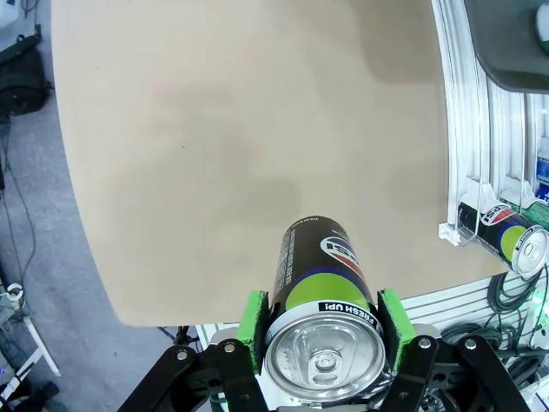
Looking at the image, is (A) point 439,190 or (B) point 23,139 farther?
(B) point 23,139

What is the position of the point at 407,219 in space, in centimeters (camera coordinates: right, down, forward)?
(17.1, 1.7, 38.1)

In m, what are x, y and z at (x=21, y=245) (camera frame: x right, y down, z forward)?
(-1.426, 0.217, 1.361)

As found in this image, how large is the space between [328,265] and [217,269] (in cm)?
28.4

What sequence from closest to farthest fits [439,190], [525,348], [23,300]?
[439,190] → [525,348] → [23,300]

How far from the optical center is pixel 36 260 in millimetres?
1388

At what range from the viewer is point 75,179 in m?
0.366

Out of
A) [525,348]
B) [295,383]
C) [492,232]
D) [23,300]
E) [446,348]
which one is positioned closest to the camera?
[446,348]

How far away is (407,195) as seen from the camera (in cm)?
37.1

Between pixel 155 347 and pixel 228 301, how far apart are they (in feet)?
4.662

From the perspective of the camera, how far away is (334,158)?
14.11 inches

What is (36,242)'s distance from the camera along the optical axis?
1354 mm

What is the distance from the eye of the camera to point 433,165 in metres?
0.360

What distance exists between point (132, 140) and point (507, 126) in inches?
19.17

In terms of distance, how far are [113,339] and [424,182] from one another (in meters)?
1.795

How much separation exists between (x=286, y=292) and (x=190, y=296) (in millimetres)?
322

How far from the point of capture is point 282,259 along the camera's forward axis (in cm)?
17.7

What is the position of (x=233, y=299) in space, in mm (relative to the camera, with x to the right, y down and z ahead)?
(-56, 127, 416)

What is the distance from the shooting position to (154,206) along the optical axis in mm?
377

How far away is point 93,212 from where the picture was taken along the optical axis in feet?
1.246

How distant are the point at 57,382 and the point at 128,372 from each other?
819 mm

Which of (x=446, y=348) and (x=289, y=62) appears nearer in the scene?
(x=446, y=348)

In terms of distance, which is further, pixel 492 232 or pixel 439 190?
pixel 439 190
